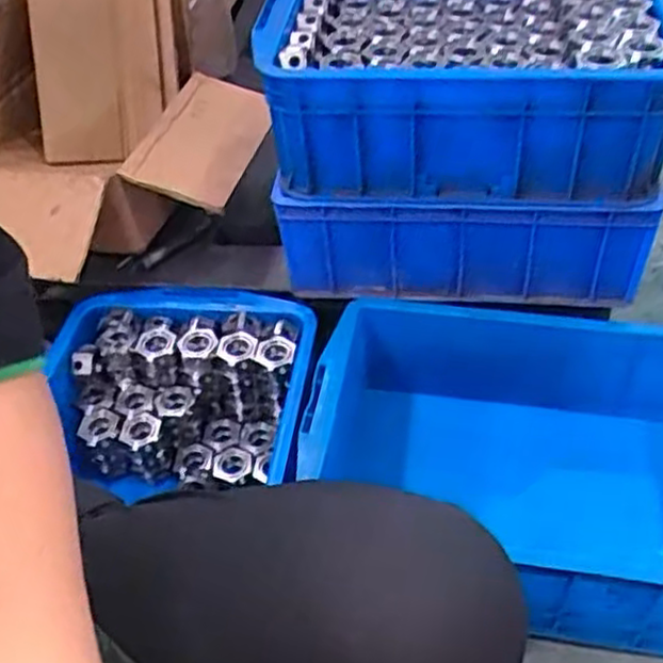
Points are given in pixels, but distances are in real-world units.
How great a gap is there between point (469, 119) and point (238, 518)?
1.627 ft

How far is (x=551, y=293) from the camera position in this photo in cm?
87.0

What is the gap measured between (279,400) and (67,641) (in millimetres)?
703

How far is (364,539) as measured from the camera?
0.348 m

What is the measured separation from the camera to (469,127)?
28.94 inches

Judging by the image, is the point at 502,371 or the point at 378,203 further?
the point at 502,371

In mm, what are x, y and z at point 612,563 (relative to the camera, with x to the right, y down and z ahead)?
(243, 201, 666)

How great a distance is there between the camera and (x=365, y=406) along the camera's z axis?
3.299 feet

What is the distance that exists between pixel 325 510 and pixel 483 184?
0.527 meters

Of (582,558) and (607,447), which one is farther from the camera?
(607,447)

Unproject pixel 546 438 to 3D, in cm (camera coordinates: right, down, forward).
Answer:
(27.1, 13.5, 96.7)

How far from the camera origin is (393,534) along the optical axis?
0.344m

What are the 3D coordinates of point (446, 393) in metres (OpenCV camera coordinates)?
(0.145, 0.079, 0.972)

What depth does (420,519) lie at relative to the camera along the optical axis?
0.344 m

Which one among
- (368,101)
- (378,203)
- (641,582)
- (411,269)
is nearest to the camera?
(641,582)

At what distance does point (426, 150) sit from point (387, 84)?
84 millimetres

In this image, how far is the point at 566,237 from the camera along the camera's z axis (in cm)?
80.4

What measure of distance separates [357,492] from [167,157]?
83.4 centimetres

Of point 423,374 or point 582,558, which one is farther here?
point 423,374

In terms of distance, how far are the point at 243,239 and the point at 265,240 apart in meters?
0.033

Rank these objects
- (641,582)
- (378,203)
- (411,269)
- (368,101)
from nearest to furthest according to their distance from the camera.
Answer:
(641,582)
(368,101)
(378,203)
(411,269)

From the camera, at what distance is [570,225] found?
792mm

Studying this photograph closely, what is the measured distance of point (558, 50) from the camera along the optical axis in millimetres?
794
